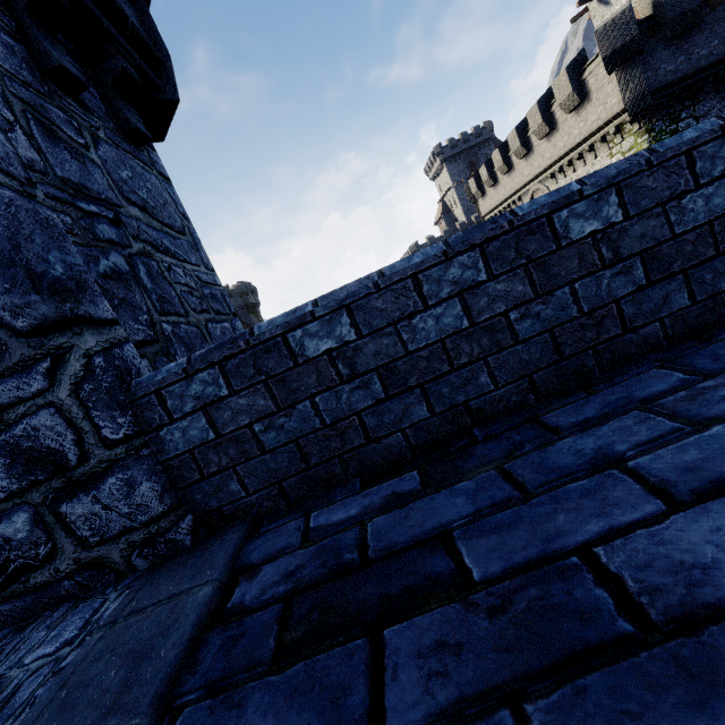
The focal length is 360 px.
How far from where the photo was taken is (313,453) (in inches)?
80.3

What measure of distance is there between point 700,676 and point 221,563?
5.55 feet

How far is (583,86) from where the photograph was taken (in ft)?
59.7

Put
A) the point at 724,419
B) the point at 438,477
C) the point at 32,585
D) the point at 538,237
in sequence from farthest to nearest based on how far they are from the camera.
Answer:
the point at 32,585 → the point at 538,237 → the point at 438,477 → the point at 724,419

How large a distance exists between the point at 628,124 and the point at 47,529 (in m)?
24.2

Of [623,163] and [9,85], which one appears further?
[9,85]

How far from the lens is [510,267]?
1903 millimetres

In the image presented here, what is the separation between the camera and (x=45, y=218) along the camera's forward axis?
6.57 ft

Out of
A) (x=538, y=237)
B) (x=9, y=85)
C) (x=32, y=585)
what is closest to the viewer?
(x=538, y=237)

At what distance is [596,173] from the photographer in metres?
1.87

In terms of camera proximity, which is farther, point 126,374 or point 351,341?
point 126,374

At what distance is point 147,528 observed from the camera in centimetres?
199

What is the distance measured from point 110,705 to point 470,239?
7.59 ft

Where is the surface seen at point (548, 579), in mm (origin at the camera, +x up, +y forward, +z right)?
(-584, 975, 501)

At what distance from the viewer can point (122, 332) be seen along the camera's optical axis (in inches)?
87.3

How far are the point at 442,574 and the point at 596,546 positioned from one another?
1.51ft

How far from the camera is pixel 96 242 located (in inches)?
105

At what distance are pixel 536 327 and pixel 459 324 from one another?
416 mm

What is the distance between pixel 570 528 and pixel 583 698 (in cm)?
49

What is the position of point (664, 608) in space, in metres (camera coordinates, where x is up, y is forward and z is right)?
(-0.54, 0.80, 0.66)

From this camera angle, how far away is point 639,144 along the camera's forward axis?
17078 mm

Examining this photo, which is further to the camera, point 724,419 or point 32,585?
point 32,585

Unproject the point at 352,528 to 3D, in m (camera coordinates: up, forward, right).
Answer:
(-0.73, 1.60, -0.04)
